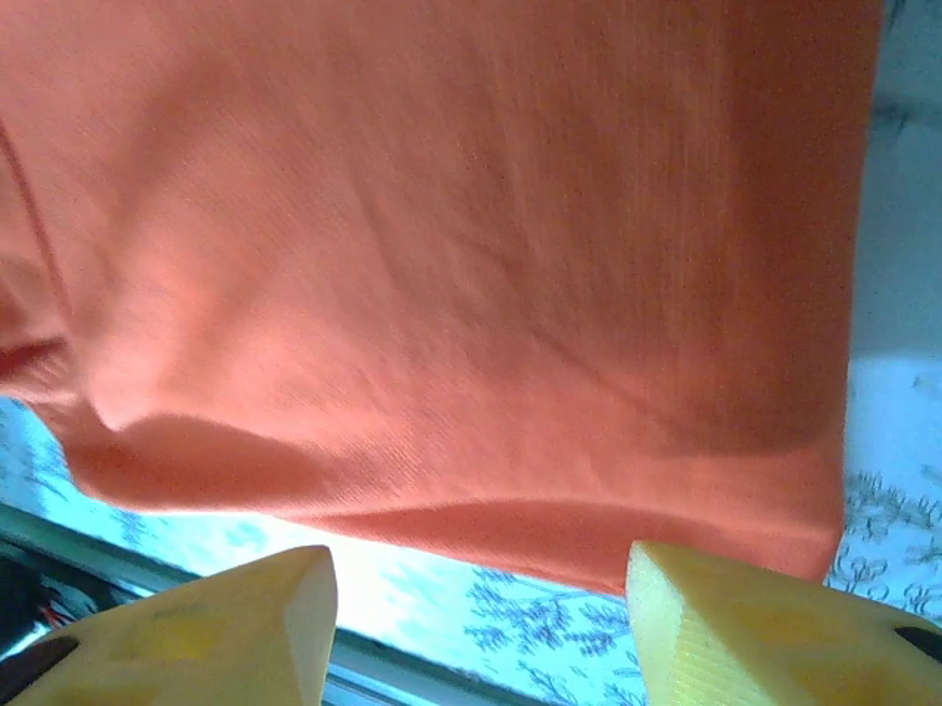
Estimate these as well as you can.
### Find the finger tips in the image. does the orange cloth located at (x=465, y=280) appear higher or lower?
higher

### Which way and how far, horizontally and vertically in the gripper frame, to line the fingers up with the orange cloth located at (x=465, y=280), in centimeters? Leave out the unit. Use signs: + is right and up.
(-0.3, 4.0)

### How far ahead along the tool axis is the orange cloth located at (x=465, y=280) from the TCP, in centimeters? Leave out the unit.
2.8

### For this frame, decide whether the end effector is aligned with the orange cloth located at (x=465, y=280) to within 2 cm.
no

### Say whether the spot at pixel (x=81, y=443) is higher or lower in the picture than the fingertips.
higher

